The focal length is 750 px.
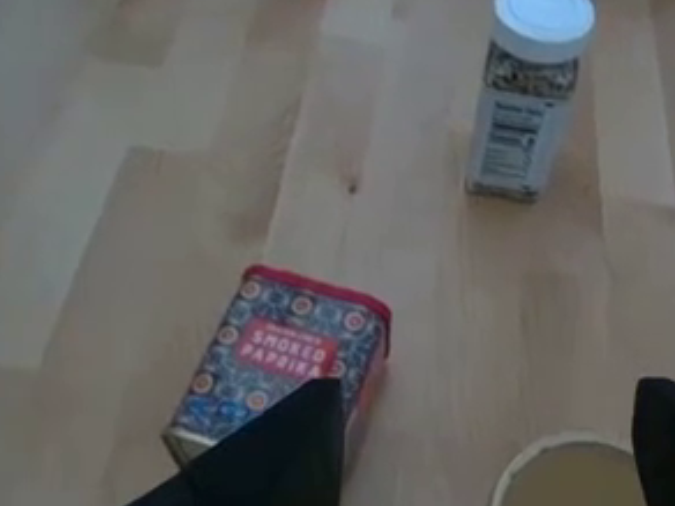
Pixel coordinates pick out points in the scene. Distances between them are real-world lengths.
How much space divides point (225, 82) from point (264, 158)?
6.6 cm

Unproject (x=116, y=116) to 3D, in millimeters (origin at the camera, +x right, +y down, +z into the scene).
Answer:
(-121, -76, 437)

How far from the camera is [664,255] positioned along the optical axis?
376mm

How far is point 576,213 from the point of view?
393mm

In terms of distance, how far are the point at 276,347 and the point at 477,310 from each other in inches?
4.34

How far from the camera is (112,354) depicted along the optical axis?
1.143 feet

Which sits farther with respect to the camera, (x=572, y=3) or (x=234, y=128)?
(x=234, y=128)

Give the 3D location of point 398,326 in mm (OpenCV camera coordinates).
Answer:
(30, 35, 354)

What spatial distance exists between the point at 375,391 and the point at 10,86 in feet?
0.924

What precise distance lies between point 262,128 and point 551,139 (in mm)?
163

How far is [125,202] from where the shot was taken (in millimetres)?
401

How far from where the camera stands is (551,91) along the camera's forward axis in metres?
0.332

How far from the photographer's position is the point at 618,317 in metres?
0.355

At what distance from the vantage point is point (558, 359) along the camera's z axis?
0.342 m

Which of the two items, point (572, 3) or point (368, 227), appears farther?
point (368, 227)

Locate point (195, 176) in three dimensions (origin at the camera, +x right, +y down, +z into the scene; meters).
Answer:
(-0.074, -0.040, 0.411)

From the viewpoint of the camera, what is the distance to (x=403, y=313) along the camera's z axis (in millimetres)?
359

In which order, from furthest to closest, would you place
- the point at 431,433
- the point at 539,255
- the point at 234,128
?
the point at 234,128 → the point at 539,255 → the point at 431,433

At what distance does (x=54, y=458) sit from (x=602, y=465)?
22.6 cm

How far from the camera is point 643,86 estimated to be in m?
0.450

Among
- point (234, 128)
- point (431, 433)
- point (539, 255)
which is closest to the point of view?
point (431, 433)

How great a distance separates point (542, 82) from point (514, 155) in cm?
4.9

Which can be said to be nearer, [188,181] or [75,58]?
[188,181]
